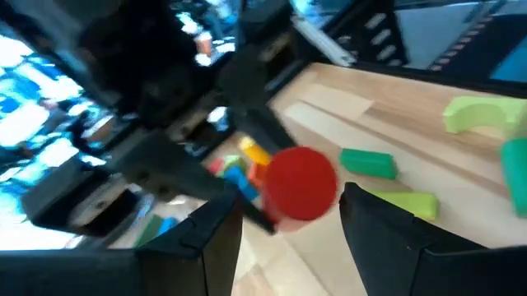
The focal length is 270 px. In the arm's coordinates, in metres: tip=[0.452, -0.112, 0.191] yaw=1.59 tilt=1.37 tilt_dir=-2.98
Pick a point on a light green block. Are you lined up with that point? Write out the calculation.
Light green block: at (471, 112)
Spot straight below the gripper: (290, 197)
Offset right in the image ≈ 0.138 m
Offset up in the image ≈ 0.160 m
Image right, in the arm's axes = (cos(yaw), sin(yaw)) = (cos(1.59), sin(1.59)) = (-0.019, 1.000)
Image up, in the arm's axes = (-sin(yaw), cos(yaw)) = (-1.000, -0.019)
Move = offset right × image right + offset up × image up = 0.138 × (-0.019, 1.000) + 0.160 × (-1.000, -0.019) = (-0.163, 0.135) m
Target = tip + move = (0.452, -0.112) + (-0.163, 0.135) = (0.289, 0.023) m
Length of the move = √((-0.163)² + 0.135²) = 0.212 m
Lined up (within 0.02 m)? 0.212 ≥ 0.02, so no
